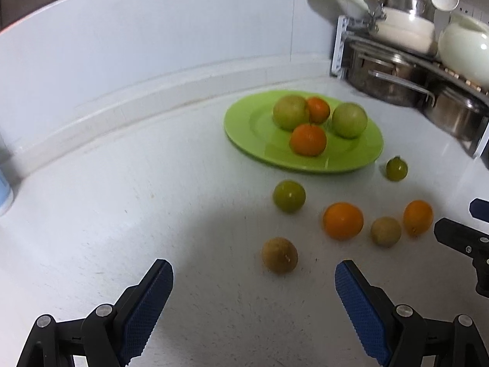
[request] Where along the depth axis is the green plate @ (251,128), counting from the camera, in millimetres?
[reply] 308 mm.
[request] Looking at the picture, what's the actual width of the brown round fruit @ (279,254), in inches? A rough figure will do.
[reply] That'd be about 1 in.
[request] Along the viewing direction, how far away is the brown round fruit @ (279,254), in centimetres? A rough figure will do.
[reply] Around 16 cm.
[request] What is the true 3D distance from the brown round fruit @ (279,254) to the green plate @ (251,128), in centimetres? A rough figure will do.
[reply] Somewhere around 20 cm.
